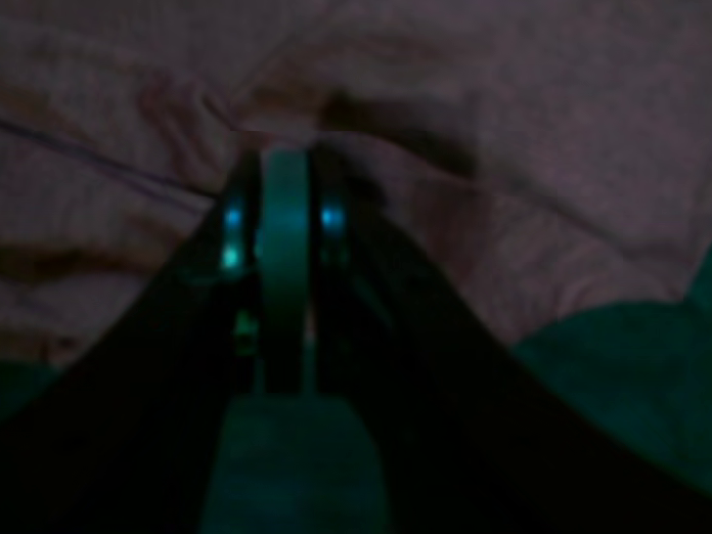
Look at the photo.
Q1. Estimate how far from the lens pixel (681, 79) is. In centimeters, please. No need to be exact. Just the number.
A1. 15

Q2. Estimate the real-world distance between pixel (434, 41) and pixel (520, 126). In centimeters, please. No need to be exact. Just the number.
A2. 3

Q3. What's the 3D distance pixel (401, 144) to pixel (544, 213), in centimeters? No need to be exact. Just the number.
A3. 4

